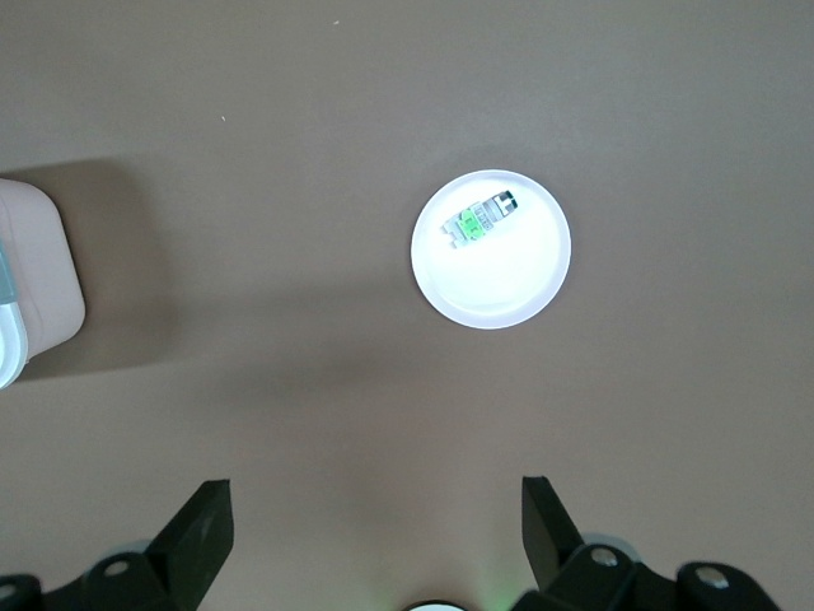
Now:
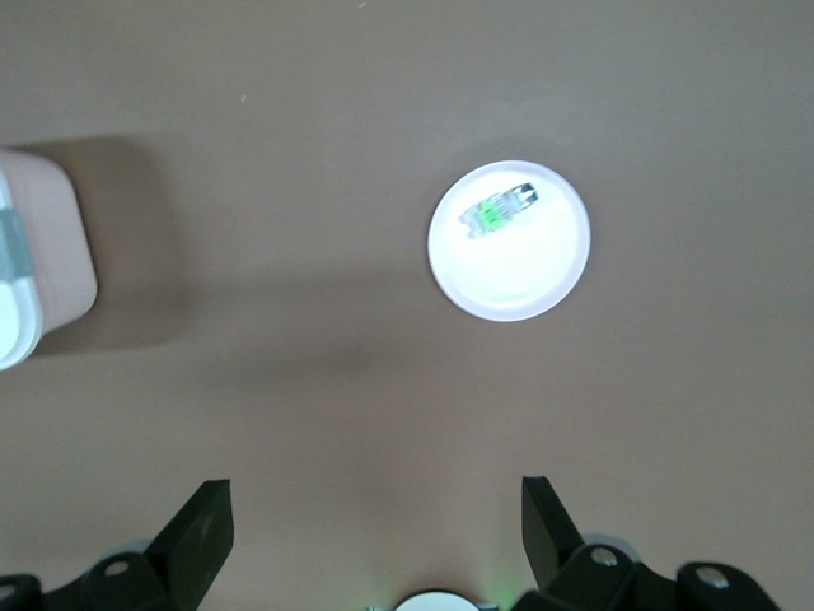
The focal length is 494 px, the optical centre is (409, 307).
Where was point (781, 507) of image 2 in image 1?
[777, 505]
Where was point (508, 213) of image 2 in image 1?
[488, 221]
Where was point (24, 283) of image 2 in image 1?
[8, 309]
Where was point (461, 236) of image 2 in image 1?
[443, 245]
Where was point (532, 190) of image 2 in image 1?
[511, 198]
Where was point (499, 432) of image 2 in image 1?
[490, 439]
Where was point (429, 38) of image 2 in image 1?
[403, 52]
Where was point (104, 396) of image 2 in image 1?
[96, 417]
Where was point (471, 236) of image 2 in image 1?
[453, 245]
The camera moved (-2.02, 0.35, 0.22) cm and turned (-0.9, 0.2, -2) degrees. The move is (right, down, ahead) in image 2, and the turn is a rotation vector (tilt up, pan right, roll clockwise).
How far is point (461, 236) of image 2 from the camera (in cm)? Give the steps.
In image 1: (443, 245)
Lens distortion: small
Without the rotation = (443, 245) rotated by (0.9, -0.2, 2) degrees = (444, 238)
Parallax in x = 444 - 461 = -17 px
Pixels from centre = 444 - 409 = 35 px
Depth = (focal length × move right - pixels from centre × move ahead) / parallax = (494 × (-2.02) - 35 × 0.22) / (-17) = (-997.88 - 7.7) / (-17) = -1005.58 / (-17) = 59.2 cm
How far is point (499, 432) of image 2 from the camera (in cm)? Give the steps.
In image 1: (490, 439)
Lens distortion: small
Without the rotation = (490, 439) rotated by (0.9, -0.2, 2) degrees = (483, 433)
Parallax in x = 483 - 499 = -16 px
Pixels from centre = 483 - 409 = 74 px
Depth = (focal length × move right - pixels from centre × move ahead) / parallax = (494 × (-2.02) - 74 × 0.22) / (-16) = (-997.88 - 16.28) / (-16) = -1014.16 / (-16) = 63.4 cm
